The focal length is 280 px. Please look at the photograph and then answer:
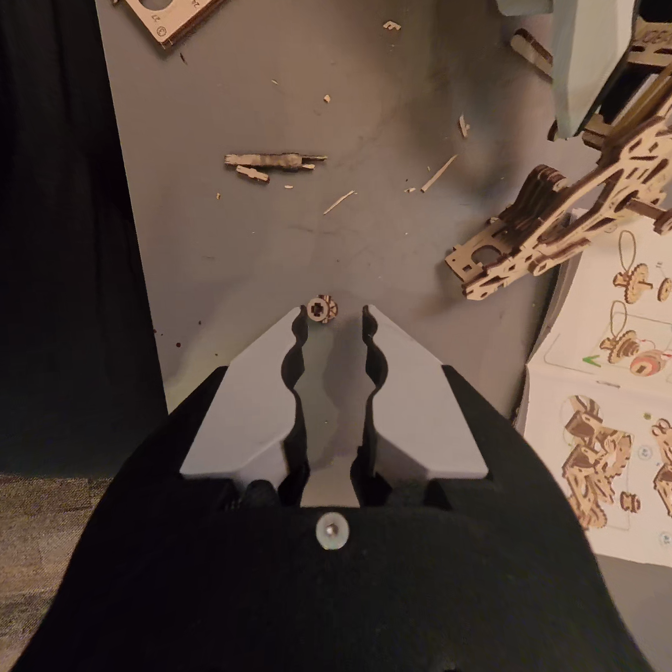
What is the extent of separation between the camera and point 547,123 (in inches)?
6.03

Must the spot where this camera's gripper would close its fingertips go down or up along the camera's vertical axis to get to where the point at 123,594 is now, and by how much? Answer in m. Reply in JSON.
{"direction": "down", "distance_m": 0.053}

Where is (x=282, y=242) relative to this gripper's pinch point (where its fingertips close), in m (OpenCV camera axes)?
(-0.032, -0.040, 0.011)

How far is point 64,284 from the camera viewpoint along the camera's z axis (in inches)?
6.64

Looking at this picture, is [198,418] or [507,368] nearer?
[198,418]

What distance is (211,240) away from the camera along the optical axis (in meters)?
0.164

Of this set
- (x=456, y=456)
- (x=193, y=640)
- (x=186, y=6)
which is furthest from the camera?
(x=186, y=6)

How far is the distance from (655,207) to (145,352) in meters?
0.265

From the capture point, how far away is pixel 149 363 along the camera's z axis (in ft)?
0.581

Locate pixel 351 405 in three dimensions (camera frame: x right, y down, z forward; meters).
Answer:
(0.009, 0.041, 0.167)

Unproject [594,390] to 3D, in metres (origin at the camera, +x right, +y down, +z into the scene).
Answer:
(0.142, 0.030, 0.155)

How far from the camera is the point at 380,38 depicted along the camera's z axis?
154 mm

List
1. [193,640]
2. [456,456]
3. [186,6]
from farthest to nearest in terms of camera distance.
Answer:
[186,6] > [456,456] > [193,640]

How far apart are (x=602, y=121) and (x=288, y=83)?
15.1cm

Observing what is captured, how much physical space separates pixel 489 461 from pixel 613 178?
0.119m

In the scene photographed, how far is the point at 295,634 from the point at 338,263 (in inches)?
5.87

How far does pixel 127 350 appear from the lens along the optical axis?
0.175m

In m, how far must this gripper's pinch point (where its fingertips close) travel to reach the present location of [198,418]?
0.094

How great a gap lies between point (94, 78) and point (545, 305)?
0.288 meters

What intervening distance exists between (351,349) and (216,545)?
0.408 feet

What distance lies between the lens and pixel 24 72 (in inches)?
6.29

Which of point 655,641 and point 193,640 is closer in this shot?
point 193,640

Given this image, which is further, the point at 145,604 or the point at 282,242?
the point at 282,242

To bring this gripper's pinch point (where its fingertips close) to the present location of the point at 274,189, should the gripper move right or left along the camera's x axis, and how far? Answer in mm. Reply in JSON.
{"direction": "left", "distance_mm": 36}

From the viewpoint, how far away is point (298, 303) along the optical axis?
16.5cm

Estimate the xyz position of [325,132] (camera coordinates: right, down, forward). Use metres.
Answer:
(-0.006, -0.115, 0.158)

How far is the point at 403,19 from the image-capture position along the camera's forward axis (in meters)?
0.153
